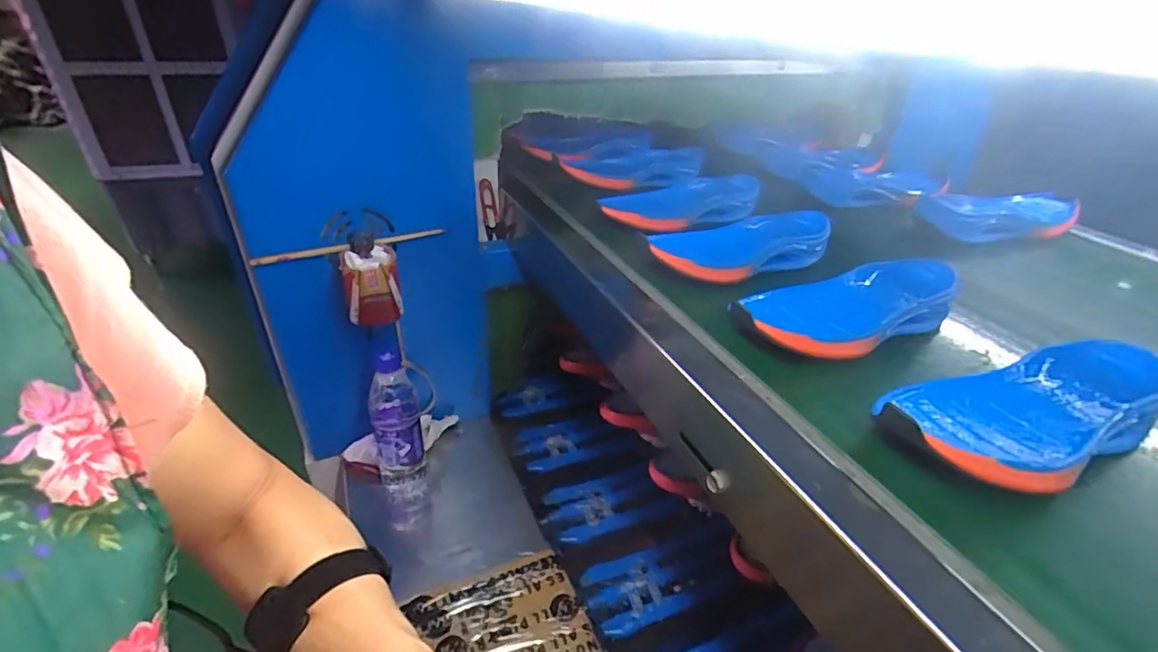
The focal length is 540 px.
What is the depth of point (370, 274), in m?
0.644
